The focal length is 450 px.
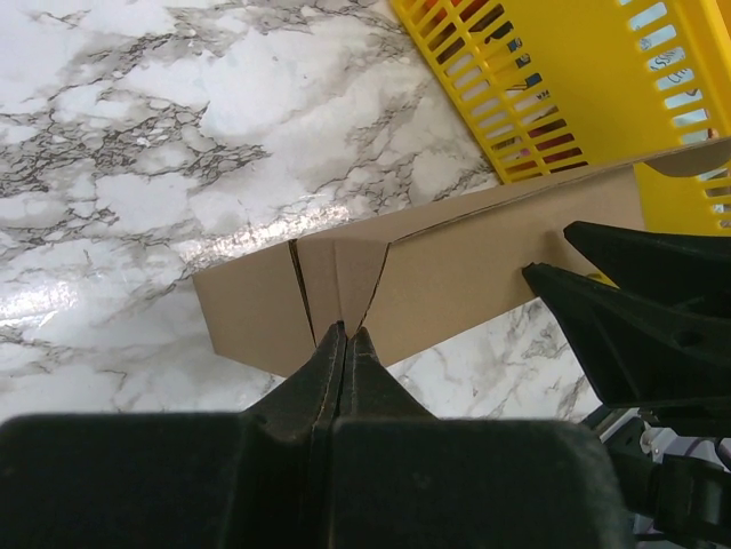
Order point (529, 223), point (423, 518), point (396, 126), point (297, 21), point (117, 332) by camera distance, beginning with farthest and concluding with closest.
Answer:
point (396, 126), point (297, 21), point (117, 332), point (529, 223), point (423, 518)

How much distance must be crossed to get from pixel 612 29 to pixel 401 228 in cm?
25.3

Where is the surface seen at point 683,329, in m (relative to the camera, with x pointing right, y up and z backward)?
(0.126, -0.020, -0.178)

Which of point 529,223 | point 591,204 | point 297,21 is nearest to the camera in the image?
point 529,223

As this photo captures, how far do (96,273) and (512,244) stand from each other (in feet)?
0.846

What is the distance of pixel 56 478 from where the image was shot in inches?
1.20

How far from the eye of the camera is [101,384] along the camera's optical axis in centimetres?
28.5

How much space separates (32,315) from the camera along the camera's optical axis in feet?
0.883

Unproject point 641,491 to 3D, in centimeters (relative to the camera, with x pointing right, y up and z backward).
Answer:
(30.8, -23.8, -49.8)

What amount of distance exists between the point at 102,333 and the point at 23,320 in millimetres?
42

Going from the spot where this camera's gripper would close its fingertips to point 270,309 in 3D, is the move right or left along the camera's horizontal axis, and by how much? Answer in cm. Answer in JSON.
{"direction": "left", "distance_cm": 4.1}

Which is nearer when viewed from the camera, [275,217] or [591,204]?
[591,204]

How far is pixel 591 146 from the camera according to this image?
0.384 metres

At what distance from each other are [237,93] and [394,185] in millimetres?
158

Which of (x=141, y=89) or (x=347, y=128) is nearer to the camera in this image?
(x=141, y=89)

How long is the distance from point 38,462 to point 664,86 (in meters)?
0.395

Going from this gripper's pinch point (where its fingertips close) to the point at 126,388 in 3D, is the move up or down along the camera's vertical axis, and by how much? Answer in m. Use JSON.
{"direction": "down", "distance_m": 0.053}

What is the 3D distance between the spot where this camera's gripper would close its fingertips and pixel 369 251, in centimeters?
3.3

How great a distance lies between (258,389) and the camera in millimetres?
339

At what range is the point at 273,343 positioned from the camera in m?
0.226

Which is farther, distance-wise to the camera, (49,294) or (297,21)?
(297,21)

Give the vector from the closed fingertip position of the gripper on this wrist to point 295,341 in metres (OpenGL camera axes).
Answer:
(-0.027, -0.009, -0.055)

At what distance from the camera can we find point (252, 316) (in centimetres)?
23.9

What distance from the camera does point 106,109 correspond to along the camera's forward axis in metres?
0.298

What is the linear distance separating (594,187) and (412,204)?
18.6 cm

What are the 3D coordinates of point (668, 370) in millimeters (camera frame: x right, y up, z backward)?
(133, -40, -196)

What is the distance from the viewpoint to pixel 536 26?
345 mm
